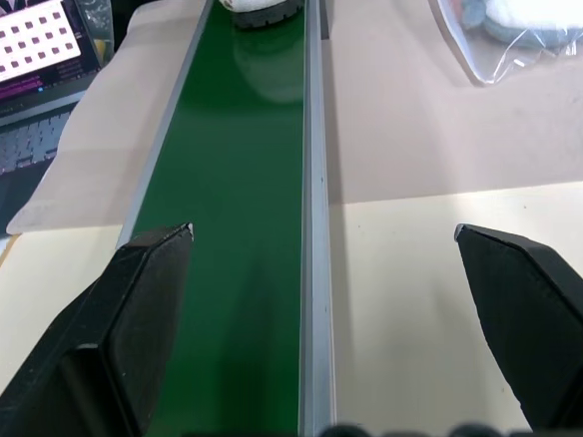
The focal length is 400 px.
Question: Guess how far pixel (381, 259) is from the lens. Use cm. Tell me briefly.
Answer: Pixel (381, 259) has a depth from the camera of 21.8 centimeters.

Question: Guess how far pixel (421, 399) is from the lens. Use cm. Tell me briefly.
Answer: Pixel (421, 399) has a depth from the camera of 16.8 centimeters.

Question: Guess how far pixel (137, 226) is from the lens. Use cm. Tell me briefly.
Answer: Pixel (137, 226) has a depth from the camera of 16.6 centimeters.

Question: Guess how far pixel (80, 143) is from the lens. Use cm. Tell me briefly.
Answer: Pixel (80, 143) has a depth from the camera of 35.2 centimeters.

